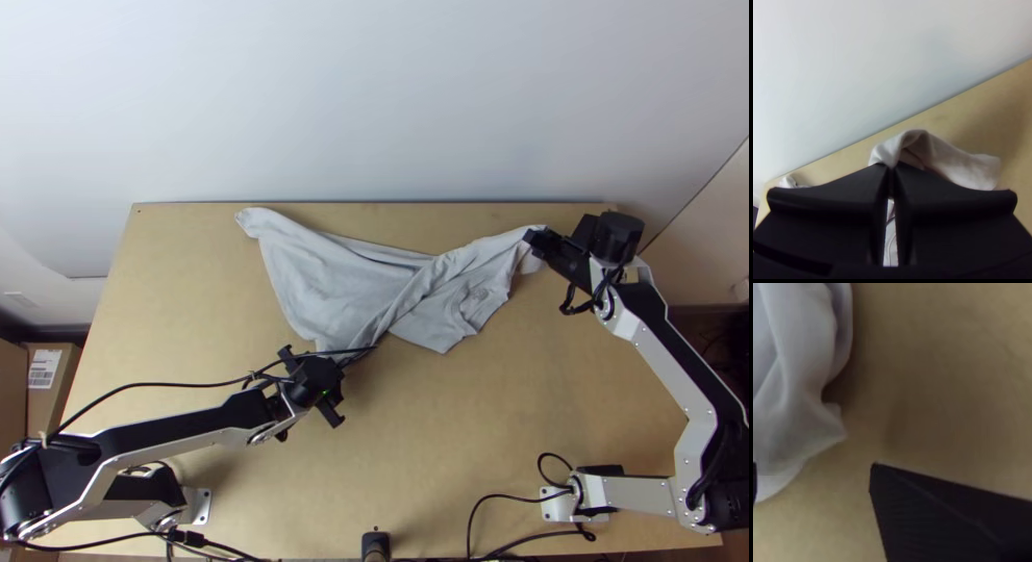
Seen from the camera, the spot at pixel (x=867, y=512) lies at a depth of 13.5 centimeters.
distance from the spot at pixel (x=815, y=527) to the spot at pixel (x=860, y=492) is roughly 2.2 centimeters
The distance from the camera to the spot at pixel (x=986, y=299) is 16.0 centimeters.
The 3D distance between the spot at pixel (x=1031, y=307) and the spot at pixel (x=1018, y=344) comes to 2.2 centimeters.
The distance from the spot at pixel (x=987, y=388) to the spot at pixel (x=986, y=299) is 4.5 centimeters.
